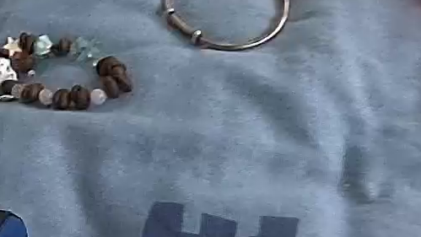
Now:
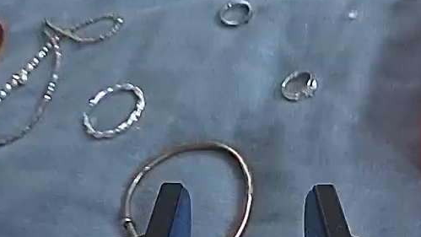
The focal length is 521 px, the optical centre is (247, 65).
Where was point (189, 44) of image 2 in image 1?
out of view
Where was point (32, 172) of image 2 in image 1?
out of view
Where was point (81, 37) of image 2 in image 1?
out of view
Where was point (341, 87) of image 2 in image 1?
out of view
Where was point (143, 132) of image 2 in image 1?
out of view
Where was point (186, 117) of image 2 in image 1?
out of view
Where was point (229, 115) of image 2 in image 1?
out of view
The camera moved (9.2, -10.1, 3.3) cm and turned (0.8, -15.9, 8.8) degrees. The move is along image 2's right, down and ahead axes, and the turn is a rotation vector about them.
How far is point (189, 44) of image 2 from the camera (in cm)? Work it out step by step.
Match in image 1: out of view, so can't triangulate
Depth ≈ 32.1 cm
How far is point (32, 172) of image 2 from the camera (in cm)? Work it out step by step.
Match in image 1: out of view, so can't triangulate
Depth ≈ 28.9 cm
